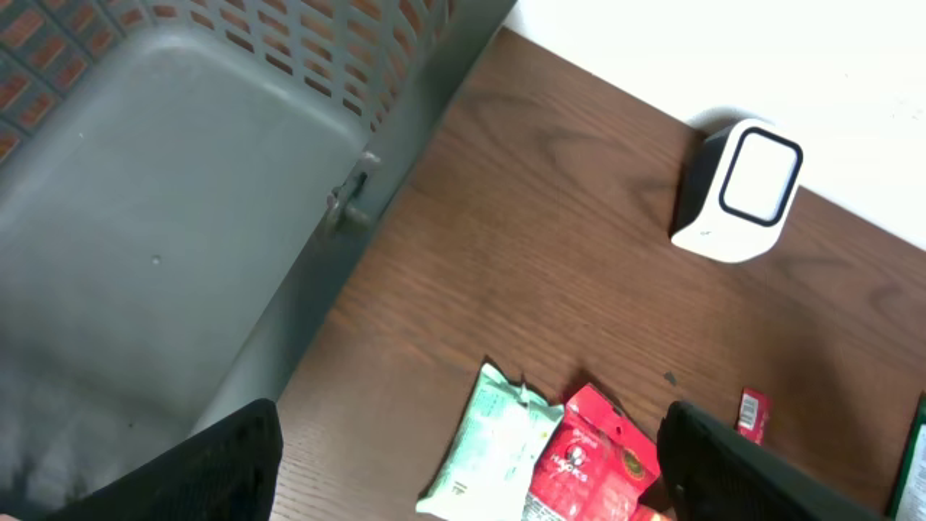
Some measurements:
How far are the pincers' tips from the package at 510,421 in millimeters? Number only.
323

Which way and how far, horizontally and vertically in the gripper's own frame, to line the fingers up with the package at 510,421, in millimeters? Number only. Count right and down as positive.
37, 226

